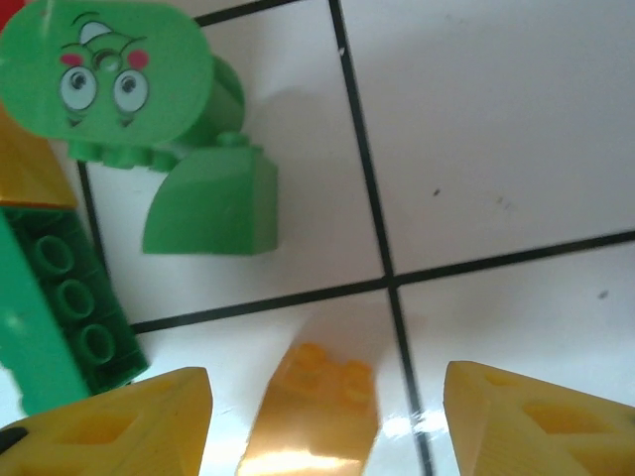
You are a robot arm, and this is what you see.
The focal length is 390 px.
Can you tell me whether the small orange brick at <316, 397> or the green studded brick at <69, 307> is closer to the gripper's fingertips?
the small orange brick
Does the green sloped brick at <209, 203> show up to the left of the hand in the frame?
yes
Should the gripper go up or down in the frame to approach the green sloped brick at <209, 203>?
up
